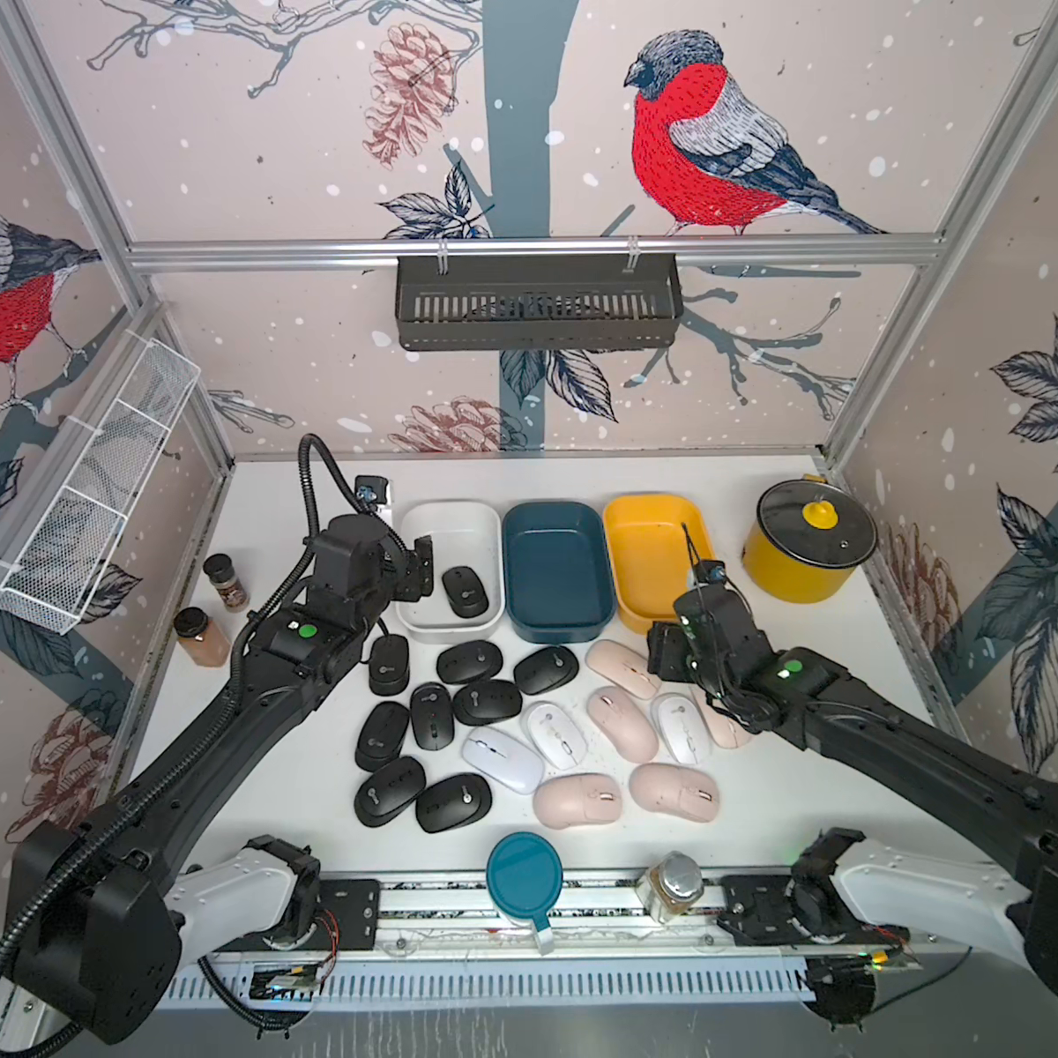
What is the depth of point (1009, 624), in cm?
82.7
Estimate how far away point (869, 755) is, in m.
0.520
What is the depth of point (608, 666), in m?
0.942
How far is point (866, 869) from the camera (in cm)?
60.9
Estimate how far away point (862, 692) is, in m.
0.565
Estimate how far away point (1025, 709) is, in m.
0.809
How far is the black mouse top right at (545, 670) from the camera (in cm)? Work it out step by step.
Actual size ≈ 10.1 cm
Edges: (512, 681), (578, 659)
Apparent size = √((578 - 512)² + (681 - 659)²) = 70 px
Focal length ≈ 640 px
Depth = focal length × actual size / apparent size = 640 × 10.1 / 70 = 92.3 cm
